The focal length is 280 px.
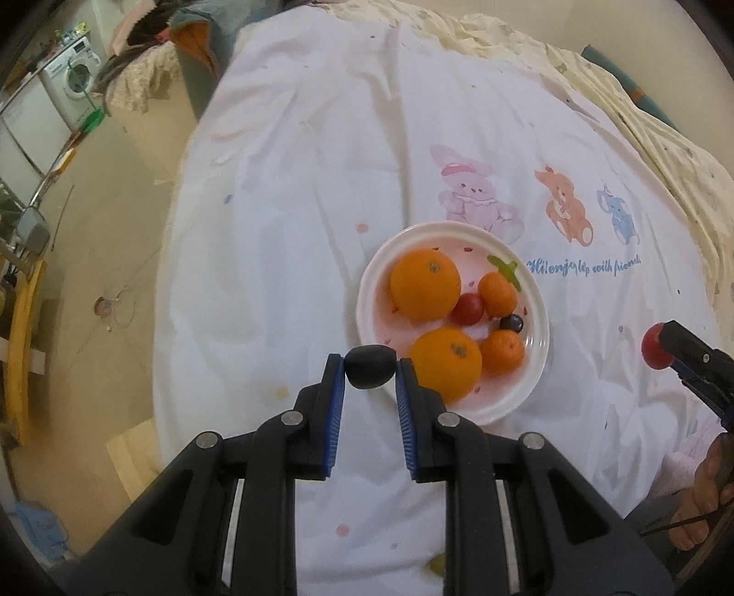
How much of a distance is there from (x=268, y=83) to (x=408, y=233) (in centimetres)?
30.2

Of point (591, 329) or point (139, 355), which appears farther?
point (139, 355)

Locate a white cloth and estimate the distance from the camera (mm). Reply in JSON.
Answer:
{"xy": [367, 151], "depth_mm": 310}

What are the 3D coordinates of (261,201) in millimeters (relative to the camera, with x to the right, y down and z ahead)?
(-104, -90, 251)

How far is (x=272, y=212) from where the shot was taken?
0.828 ft

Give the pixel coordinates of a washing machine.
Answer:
(74, 83)

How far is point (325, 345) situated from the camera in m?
0.226

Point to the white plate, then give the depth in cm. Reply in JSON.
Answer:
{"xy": [535, 295], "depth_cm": 26.3}

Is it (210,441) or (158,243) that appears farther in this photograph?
(158,243)

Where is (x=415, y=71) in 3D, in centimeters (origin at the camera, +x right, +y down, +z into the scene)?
(8.7, -41.2, 39.7)

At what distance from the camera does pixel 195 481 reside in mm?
47

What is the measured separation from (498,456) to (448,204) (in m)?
0.292

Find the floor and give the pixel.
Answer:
(92,257)

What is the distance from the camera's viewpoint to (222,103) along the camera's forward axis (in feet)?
0.865

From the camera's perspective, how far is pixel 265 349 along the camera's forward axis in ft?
0.665

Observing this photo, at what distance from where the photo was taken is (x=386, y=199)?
290 millimetres

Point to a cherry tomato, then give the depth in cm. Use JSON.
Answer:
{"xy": [468, 308], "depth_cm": 24.7}

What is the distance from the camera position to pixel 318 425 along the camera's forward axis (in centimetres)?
7.5

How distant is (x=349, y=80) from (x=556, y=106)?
0.524 metres

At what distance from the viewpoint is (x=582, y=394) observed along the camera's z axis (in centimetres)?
23.2

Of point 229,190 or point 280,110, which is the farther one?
point 280,110

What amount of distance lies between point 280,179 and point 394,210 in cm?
12.5

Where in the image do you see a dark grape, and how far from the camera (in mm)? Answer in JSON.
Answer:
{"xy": [512, 323], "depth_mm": 253}
